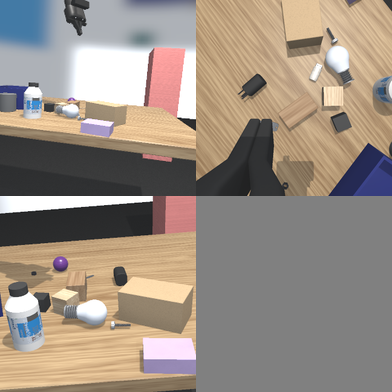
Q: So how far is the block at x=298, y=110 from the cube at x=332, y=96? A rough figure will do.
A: About 7cm.
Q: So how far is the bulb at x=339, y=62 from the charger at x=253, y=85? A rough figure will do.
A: About 18cm.
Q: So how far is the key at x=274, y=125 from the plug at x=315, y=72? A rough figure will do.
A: About 15cm.
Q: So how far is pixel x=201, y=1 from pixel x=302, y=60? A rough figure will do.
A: About 27cm.
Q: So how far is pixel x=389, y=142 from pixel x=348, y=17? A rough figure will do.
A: About 28cm.
